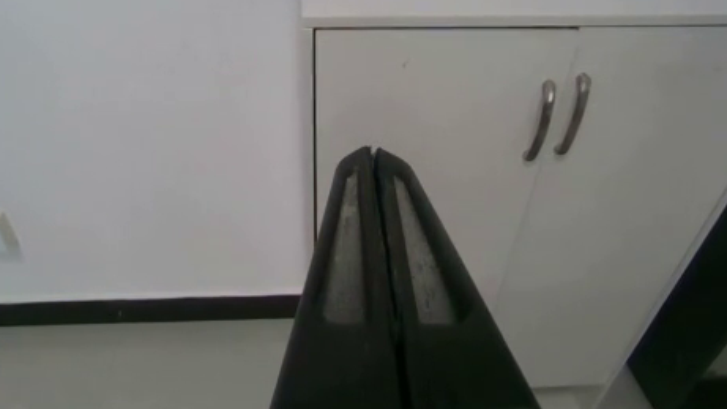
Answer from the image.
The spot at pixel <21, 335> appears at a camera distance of 45.8 inches.
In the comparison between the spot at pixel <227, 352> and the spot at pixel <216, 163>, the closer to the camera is the spot at pixel <216, 163>.
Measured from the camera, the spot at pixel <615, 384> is 46.9 inches away.
